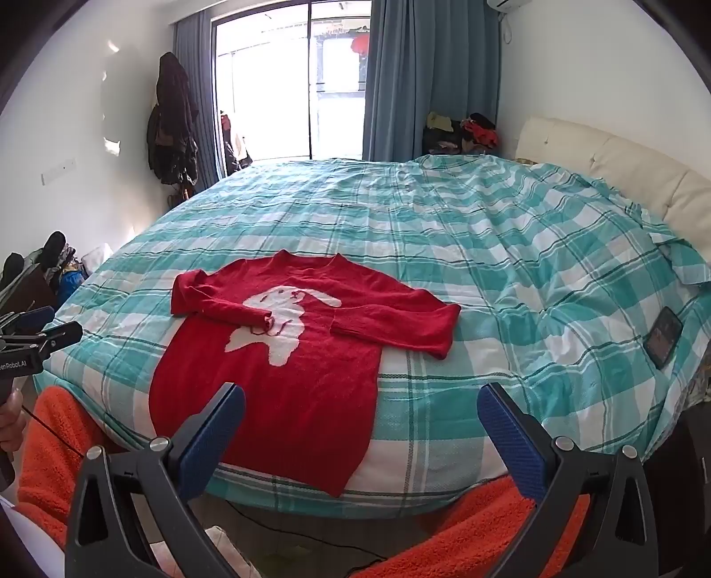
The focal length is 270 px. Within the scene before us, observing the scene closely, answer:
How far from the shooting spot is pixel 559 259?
53.4 centimetres

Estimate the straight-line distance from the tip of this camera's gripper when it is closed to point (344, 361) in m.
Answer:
0.252

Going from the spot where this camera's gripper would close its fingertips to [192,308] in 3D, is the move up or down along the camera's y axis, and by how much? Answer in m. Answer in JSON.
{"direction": "up", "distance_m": 0.032}

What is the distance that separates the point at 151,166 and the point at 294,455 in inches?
110.71

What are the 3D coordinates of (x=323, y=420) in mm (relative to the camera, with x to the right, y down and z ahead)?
(-43, 138, 308)

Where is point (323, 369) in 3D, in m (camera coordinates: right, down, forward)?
(-0.049, 0.086, 0.363)

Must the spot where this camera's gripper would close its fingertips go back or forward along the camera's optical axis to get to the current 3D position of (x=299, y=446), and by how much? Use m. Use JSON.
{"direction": "forward", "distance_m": 0.164}

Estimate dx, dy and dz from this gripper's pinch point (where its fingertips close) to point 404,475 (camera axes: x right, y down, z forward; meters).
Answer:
(0.054, 0.170, 0.157)

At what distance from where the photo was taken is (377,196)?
1003 mm

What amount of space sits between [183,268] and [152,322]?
208 millimetres

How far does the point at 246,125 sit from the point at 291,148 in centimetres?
72.0

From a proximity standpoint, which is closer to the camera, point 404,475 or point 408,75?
point 404,475

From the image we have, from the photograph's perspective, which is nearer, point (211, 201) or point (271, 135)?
point (211, 201)

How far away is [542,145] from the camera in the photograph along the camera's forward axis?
1.012m

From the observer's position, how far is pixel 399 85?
1705 millimetres

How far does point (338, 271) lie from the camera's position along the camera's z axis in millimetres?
580

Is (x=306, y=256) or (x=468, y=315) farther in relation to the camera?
(x=306, y=256)

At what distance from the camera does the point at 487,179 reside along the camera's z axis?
3.505 feet

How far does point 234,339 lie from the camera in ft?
1.289

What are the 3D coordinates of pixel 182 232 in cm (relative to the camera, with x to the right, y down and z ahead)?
(-60.0, -24.9, 76.5)

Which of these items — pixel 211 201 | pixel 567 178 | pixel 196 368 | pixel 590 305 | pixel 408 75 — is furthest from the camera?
pixel 408 75

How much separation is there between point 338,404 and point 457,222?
28.01 inches

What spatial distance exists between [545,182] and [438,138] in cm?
155.1

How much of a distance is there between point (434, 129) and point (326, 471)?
2.493 m

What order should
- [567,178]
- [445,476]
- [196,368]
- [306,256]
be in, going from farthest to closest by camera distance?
[567,178]
[306,256]
[196,368]
[445,476]

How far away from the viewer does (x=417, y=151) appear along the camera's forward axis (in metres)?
2.047

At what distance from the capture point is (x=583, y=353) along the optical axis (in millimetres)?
344
